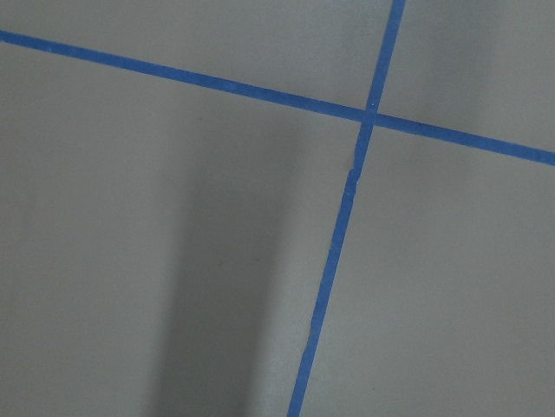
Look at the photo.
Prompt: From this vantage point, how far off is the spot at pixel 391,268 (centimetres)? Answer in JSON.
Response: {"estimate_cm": 34.0}

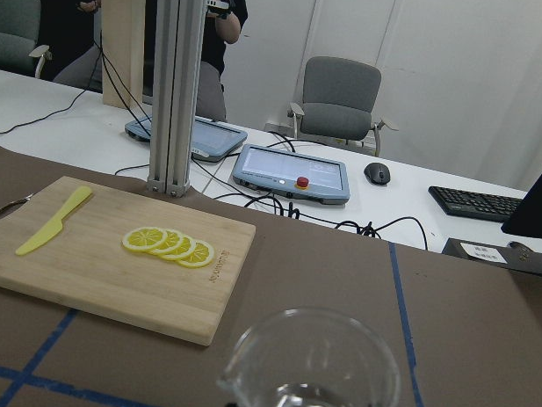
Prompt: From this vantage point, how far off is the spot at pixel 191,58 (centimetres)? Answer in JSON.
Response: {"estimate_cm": 58.9}

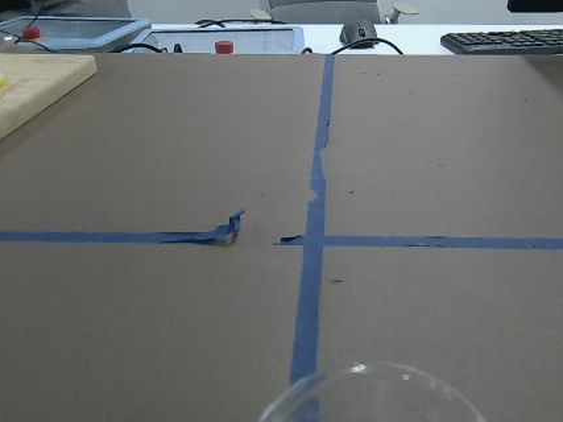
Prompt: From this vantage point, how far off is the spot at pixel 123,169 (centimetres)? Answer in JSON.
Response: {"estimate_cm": 41.3}

